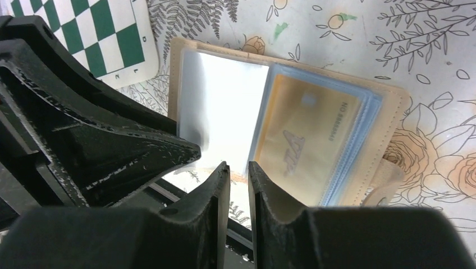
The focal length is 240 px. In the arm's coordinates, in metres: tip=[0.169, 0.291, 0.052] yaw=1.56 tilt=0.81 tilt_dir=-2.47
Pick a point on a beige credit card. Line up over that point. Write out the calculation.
Beige credit card: at (311, 112)
Where the gripper would land: (267, 150)
Gap right in the image ≈ 0.031 m
Gap up in the image ≈ 0.030 m
Image right, in the arm's axes = (cos(yaw), sin(yaw)) = (cos(1.56), sin(1.56)) = (0.011, 1.000)
Image up, in the arm's axes = (-sin(yaw), cos(yaw)) = (-1.000, 0.011)
Move = gap right × image right + gap up × image up = 0.031 × (0.011, 1.000) + 0.030 × (-1.000, 0.011) = (-0.030, 0.031) m
New position = tip + move = (0.169, 0.291) + (-0.030, 0.031) = (0.139, 0.322) m
Distance to move = √((-0.030)² + 0.031²) = 0.043 m
Lined up already (within 0.02 m)? 0.043 ≥ 0.02, so no
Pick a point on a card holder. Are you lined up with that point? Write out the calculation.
Card holder: at (359, 171)
Where the gripper would land: (267, 150)
Gap right in the image ≈ 0.061 m
Gap up in the image ≈ -0.006 m
Image right, in the arm's axes = (cos(yaw), sin(yaw)) = (cos(1.56), sin(1.56)) = (0.011, 1.000)
Image up, in the arm's axes = (-sin(yaw), cos(yaw)) = (-1.000, 0.011)
Move = gap right × image right + gap up × image up = 0.061 × (0.011, 1.000) + (-0.006) × (-1.000, 0.011) = (0.007, 0.061) m
New position = tip + move = (0.169, 0.291) + (0.007, 0.061) = (0.176, 0.352) m
Distance to move = √(0.007² + 0.061²) = 0.061 m
Lined up (within 0.02 m)? 0.061 ≥ 0.02, so no
